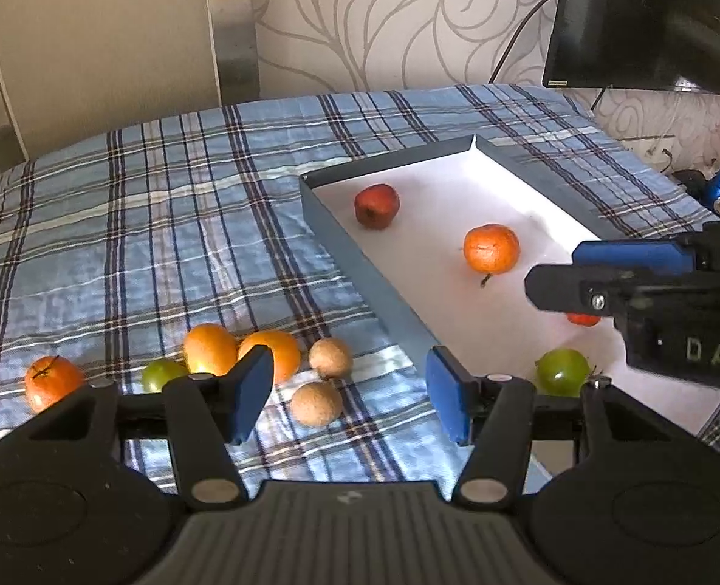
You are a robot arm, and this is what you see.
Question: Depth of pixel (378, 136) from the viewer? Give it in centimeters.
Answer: Around 45.4 centimetres.

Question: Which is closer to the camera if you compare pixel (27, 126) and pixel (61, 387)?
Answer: pixel (61, 387)

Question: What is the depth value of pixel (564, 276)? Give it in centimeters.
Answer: The depth is 16.7 centimetres.

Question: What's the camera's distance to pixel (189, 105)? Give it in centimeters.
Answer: It's roughly 51.6 centimetres from the lens.

